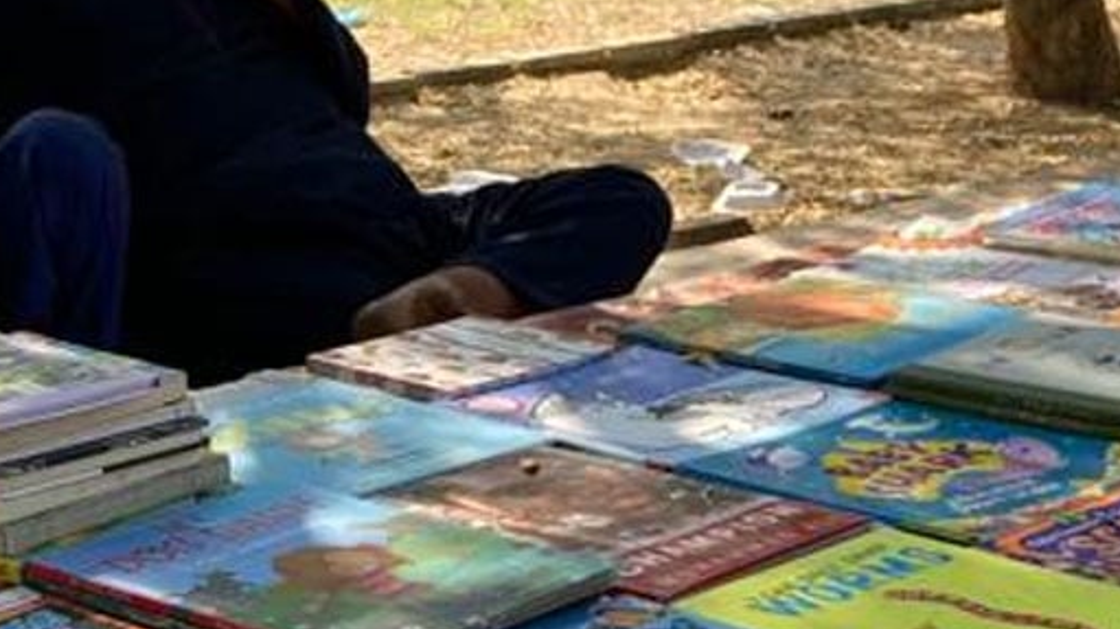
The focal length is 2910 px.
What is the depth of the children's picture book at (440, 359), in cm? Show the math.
Endpoints: (306, 367), (611, 344)
True size: about 39.4 cm
Size in pixels = sqrt((611 - 306)^2 + (367 - 344)^2) = 306 px
Depth = focal length * true size / size in pixels = 2910 * 39.4 / 306 = 374.7 cm
